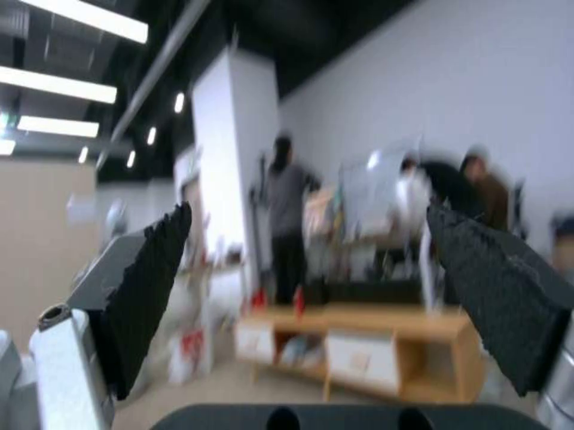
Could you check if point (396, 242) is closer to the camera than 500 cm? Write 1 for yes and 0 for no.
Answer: 1
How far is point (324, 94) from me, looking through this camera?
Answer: 547.6 cm.
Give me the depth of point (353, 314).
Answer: 181.0 cm.
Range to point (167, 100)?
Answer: 601.1 cm.
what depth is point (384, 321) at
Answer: 157.2 cm.
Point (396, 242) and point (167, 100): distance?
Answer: 514.4 cm.
